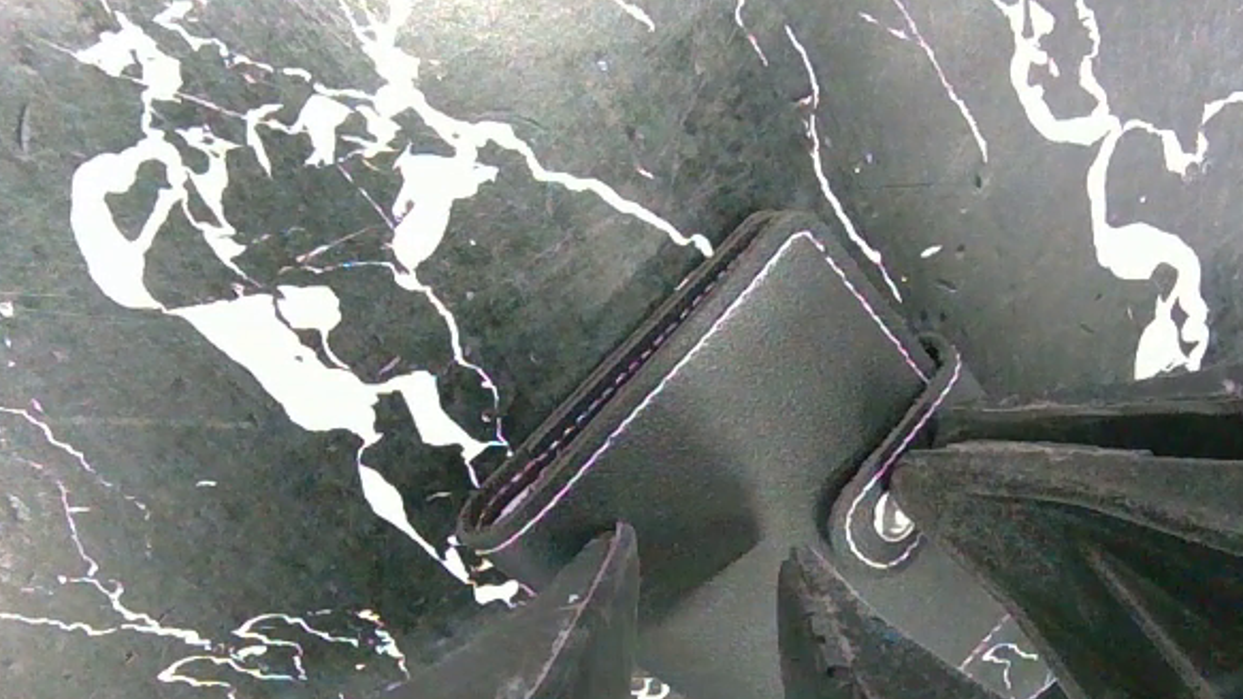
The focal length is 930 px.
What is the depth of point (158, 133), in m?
0.12
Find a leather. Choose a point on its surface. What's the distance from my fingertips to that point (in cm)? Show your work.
Where the fingertips would meet: pixel (700, 551), depth ≈ 14.9 cm
Leather: pixel (728, 437), depth ≈ 15.0 cm
Forward = object depth - fingertip depth = 15.0 - 14.9 = 0.1 cm
Right of the fingertips ≈ 0.5 cm
Down from the fingertips ≈ -1.8 cm
Straight-line distance = sqrt(forward^2 + right^2 + down^2) = sqrt(0.1^2 + 0.5^2 + (-1.8)^2) = 1.9 cm
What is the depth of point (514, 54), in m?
0.13
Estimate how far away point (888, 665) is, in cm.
9.1
